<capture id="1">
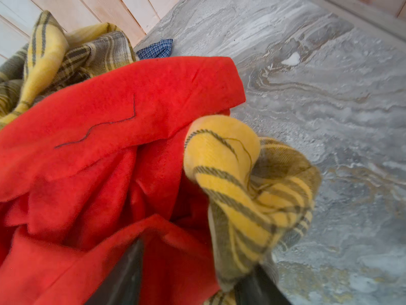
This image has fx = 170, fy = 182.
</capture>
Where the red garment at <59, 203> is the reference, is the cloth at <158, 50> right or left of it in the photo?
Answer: Right.
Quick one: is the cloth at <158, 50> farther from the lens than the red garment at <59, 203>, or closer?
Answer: Farther.
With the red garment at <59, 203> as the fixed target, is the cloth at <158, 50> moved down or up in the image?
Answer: Down.
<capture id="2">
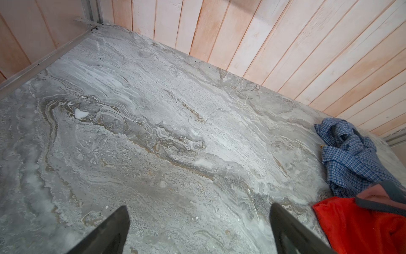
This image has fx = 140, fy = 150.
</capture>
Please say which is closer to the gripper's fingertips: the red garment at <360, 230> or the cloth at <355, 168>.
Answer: The red garment.
